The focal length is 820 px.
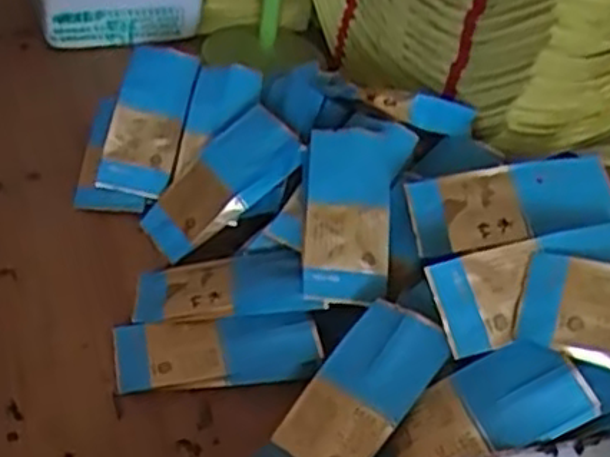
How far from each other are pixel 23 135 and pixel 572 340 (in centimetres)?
74.8

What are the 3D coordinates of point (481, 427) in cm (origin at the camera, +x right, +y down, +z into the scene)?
(9.8, 11.1, 45.5)

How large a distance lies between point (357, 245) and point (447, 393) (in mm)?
123

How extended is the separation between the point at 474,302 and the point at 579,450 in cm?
9.7

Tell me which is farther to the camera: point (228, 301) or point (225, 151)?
point (225, 151)

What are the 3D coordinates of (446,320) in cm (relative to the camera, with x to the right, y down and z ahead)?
(8.0, 5.2, 46.9)

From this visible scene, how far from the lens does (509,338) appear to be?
468 mm

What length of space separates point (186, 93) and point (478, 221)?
10.76 inches

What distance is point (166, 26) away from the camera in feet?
2.879

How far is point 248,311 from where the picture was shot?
1.770ft

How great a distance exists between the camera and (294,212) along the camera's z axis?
58.2 cm

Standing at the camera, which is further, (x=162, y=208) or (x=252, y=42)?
(x=252, y=42)

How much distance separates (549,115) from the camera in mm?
618

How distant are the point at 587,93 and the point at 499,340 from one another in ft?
0.812

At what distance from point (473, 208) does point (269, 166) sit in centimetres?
14.9

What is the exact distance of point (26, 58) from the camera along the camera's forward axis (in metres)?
0.842

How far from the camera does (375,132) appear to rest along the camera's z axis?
59.6 cm

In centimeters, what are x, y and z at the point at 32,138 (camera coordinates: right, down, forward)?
(-33.7, -11.1, 100.0)

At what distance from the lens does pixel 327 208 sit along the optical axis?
0.552 meters

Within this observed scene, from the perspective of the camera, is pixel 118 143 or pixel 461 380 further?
pixel 118 143

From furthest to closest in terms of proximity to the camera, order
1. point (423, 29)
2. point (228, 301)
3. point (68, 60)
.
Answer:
point (68, 60), point (423, 29), point (228, 301)

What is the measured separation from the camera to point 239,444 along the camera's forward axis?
0.479 metres

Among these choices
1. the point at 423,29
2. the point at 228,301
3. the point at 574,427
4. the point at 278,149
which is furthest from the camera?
the point at 423,29
